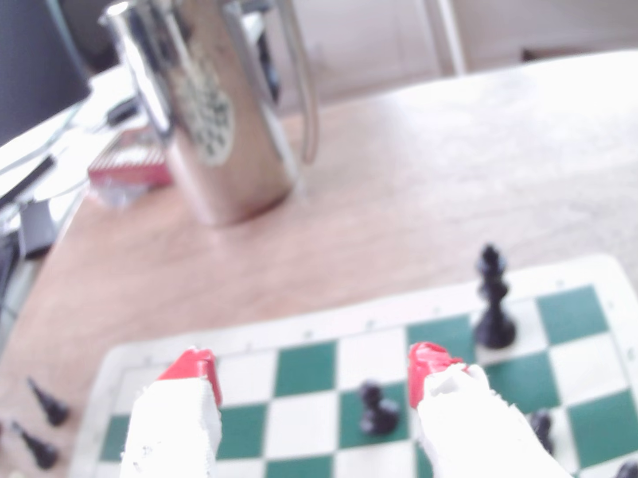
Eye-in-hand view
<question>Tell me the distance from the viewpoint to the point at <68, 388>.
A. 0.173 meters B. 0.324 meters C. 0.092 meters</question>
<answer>B. 0.324 meters</answer>
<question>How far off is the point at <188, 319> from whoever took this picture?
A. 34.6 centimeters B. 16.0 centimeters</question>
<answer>A. 34.6 centimeters</answer>
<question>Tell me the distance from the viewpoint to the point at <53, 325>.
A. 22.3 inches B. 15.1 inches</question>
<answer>B. 15.1 inches</answer>
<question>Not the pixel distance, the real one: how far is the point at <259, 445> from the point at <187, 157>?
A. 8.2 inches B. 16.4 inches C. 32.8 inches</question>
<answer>A. 8.2 inches</answer>
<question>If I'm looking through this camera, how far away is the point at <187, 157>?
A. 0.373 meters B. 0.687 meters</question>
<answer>A. 0.373 meters</answer>
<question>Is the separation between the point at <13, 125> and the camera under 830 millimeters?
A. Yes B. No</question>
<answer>A. Yes</answer>
